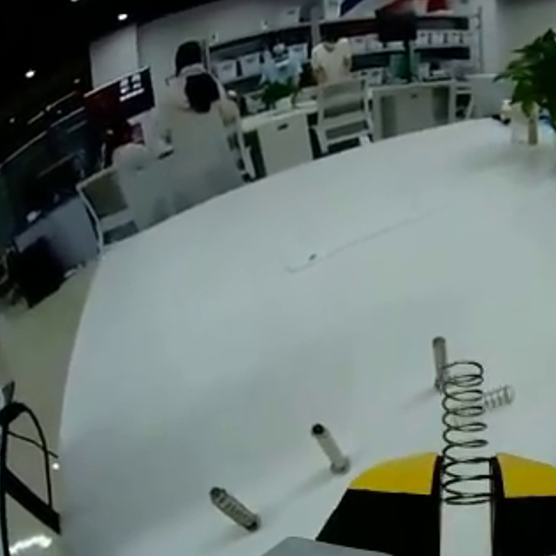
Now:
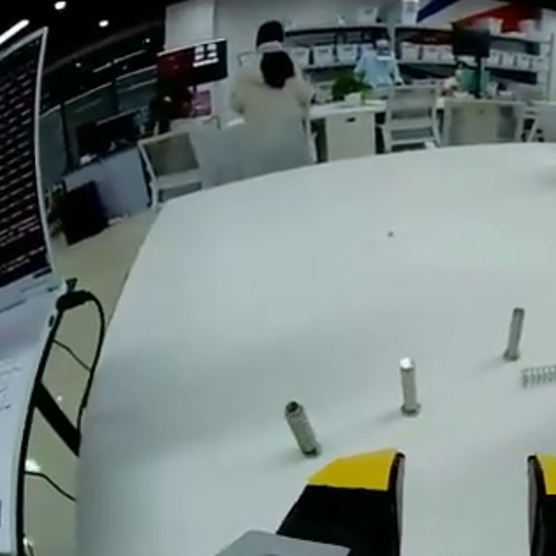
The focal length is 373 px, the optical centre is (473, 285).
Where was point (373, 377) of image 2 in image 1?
[305, 430]
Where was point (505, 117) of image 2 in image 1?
[439, 96]
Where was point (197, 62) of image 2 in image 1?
[124, 96]
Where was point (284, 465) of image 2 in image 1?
[228, 542]
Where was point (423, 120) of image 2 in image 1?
[355, 114]
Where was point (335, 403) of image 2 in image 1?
[271, 466]
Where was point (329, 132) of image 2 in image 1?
[263, 143]
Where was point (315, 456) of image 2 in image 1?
[257, 529]
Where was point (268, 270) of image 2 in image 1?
[198, 319]
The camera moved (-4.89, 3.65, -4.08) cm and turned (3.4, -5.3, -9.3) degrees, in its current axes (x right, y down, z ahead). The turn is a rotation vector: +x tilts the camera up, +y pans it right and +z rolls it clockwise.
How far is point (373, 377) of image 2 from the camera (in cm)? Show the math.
Match in image 1: (305, 430)
Lens distortion: too large to triangulate
Estimated depth: about 34.0 cm
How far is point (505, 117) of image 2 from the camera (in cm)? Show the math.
Match in image 1: (439, 96)
Lens distortion: too large to triangulate
Estimated depth: about 316.6 cm
